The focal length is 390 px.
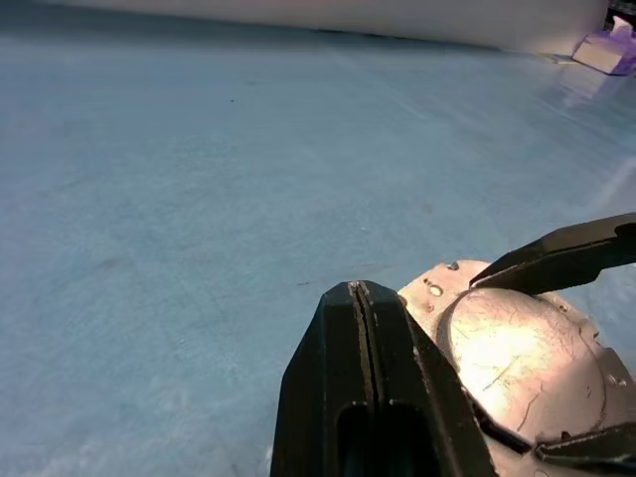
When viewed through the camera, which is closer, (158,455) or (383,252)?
(158,455)

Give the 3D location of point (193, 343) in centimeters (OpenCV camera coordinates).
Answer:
(-5.4, 4.4, 16.9)

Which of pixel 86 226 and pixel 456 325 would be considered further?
pixel 86 226

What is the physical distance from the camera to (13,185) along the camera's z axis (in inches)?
8.15

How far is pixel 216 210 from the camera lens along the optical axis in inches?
9.18

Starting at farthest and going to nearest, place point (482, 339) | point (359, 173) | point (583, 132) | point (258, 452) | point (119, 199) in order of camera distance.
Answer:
point (583, 132) → point (359, 173) → point (119, 199) → point (258, 452) → point (482, 339)

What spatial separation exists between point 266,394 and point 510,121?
45.0 centimetres

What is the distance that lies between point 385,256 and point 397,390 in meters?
0.180

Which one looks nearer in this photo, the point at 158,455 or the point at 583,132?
the point at 158,455

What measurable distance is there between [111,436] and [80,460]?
11mm

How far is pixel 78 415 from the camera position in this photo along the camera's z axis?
0.138 metres

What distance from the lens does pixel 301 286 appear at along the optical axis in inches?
8.12

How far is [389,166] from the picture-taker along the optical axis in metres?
0.319

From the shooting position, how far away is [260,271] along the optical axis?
0.207m

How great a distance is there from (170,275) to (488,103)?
1.512 feet

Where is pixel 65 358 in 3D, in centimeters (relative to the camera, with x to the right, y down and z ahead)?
(-9.8, 4.5, 15.0)

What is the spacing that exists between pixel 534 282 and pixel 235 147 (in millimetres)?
217

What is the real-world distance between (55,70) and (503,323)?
1.188 ft

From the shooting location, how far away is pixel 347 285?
0.308 feet

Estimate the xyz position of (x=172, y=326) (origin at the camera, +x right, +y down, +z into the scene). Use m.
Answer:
(-0.064, 0.038, 0.173)

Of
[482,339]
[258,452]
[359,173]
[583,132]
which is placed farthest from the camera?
[583,132]

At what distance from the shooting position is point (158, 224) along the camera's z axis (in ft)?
0.702

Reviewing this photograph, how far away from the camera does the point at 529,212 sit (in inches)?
12.73
